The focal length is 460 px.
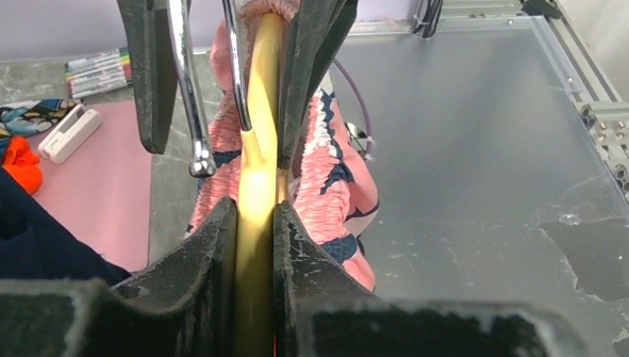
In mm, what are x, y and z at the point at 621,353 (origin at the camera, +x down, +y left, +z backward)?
(204, -359, -576)

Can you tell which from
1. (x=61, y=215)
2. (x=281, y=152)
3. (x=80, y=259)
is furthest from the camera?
(x=61, y=215)

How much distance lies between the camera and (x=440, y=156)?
2.359ft

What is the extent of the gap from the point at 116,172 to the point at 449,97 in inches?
21.83

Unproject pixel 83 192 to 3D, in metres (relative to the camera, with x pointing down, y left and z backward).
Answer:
(0.021, 0.344, -0.659)

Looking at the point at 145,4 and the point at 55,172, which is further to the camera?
the point at 55,172

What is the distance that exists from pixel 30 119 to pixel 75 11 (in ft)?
0.771

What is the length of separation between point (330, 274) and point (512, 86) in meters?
0.810

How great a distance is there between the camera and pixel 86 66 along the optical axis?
2.576ft

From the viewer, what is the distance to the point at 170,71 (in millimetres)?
153

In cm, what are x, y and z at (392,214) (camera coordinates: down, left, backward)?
(5.0, -10.8, -66.1)

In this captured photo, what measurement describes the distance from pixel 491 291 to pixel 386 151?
243 mm

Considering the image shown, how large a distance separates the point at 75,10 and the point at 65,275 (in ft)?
2.001

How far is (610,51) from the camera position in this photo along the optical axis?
133.5 cm

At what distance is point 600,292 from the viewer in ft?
2.016

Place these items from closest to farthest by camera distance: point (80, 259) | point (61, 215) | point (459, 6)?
point (80, 259) → point (61, 215) → point (459, 6)

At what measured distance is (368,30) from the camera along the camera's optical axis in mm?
866

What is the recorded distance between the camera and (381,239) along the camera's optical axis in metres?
0.641

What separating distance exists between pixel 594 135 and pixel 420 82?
10.99 inches

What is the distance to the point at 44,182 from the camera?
2.181 feet

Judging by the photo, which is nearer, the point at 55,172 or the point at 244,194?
the point at 244,194

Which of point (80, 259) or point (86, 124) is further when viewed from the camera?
point (86, 124)

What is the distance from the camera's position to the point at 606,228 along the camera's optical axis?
663mm
